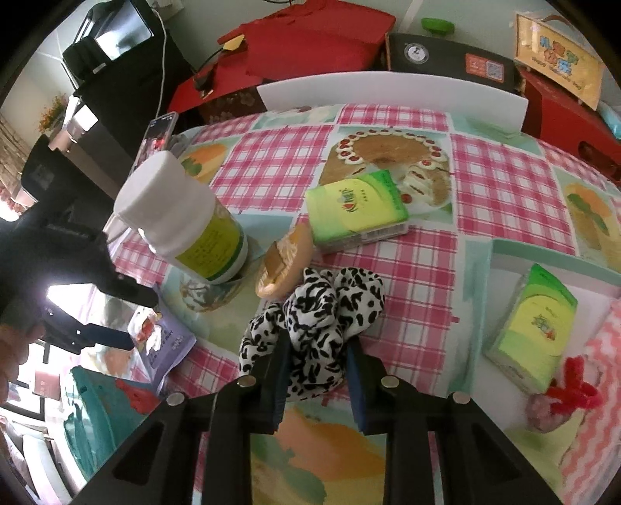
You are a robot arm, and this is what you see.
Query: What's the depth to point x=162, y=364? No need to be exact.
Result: 15 centimeters.
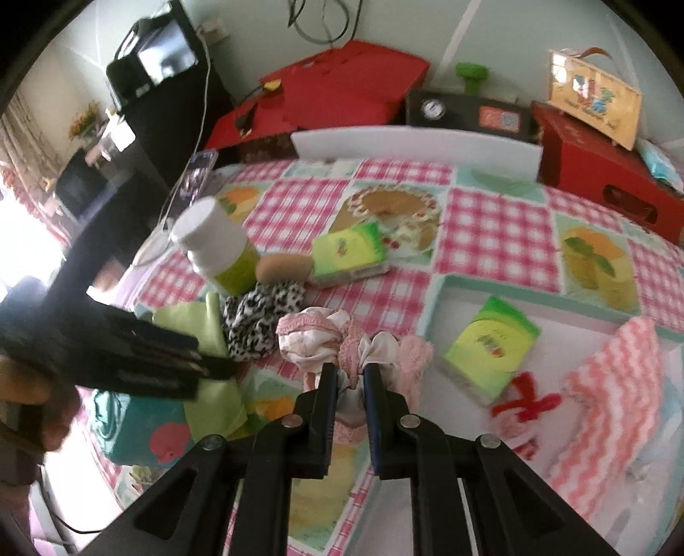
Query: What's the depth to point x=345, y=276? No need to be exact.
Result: 23 centimeters.
